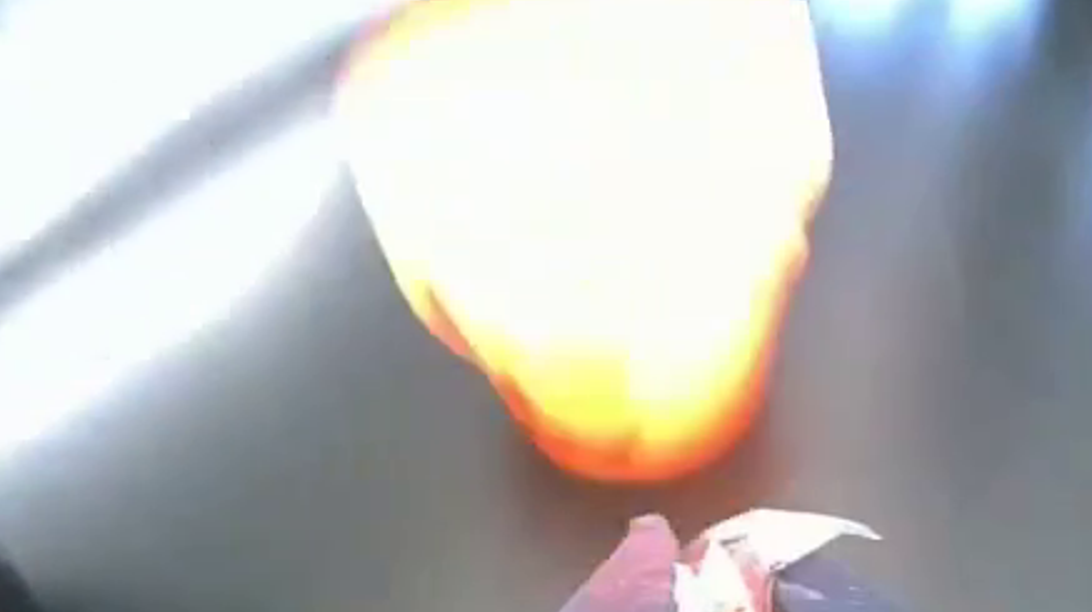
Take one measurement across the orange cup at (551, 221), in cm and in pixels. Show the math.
Real size ~ 12.7 cm
Edge pixels: (371, 221), (805, 221)
Size in the image = 805 - 371 = 434 px
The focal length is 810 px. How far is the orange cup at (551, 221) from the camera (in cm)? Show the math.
Depth = focal length * real size / size in the image = 810 * 12.7 / 434 = 23.7 cm
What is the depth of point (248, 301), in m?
0.378
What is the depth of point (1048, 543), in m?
0.270
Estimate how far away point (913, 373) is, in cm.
31.2
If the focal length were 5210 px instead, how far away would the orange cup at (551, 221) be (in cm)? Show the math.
Depth = focal length * real size / size in the image = 5210 * 12.7 / 434 = 152.5 cm
